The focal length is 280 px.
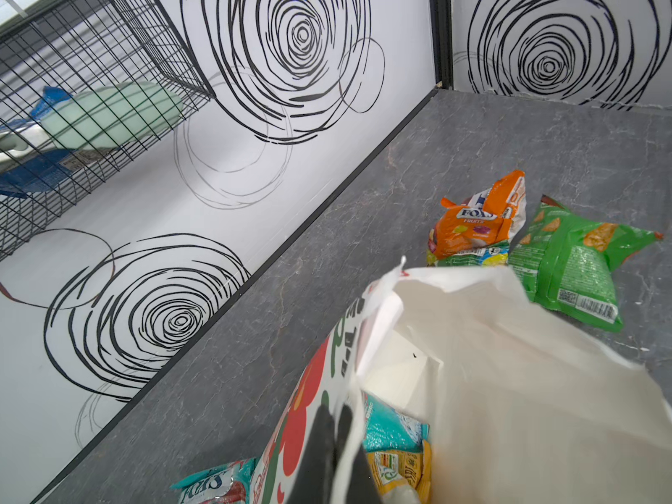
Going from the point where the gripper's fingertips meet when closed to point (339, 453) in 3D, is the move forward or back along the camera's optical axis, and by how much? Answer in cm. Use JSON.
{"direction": "back", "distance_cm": 2.5}

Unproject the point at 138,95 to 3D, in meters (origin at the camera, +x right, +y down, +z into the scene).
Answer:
(-0.150, -0.111, 0.215)

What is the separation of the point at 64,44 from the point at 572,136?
67.0cm

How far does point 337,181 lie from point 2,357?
1.925 feet

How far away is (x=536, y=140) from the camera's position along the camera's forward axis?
47.5 centimetres

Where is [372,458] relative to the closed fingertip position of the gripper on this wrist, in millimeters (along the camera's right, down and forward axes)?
(32, 117, 150)

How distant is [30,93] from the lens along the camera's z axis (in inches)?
11.16

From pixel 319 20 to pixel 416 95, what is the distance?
0.291 meters

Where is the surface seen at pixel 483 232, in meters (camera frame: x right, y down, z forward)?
(0.167, -0.020, 0.320)

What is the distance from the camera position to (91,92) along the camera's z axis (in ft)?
0.657

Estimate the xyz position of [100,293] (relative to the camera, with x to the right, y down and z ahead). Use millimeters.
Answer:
(-358, 60, 427)

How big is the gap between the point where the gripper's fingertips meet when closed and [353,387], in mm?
17

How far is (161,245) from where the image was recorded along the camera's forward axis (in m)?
0.454

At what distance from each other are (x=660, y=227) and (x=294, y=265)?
1.644 ft

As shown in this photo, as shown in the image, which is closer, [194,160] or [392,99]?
[194,160]

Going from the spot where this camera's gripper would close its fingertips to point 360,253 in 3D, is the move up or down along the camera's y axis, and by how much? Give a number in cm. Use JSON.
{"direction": "up", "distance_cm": 4.9}

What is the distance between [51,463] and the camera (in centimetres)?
47.0

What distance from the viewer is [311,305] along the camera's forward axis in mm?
456

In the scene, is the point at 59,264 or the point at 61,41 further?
the point at 59,264

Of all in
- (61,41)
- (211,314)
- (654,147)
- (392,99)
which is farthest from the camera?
(392,99)

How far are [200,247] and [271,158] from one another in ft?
0.635

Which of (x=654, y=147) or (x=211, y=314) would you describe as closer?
(x=654, y=147)

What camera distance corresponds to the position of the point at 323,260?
498 millimetres

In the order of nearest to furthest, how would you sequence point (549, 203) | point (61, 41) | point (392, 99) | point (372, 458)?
point (372, 458), point (61, 41), point (549, 203), point (392, 99)

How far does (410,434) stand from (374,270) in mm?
232

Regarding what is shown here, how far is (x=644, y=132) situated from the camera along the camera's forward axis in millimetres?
412

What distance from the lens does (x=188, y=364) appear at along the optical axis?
18.92 inches
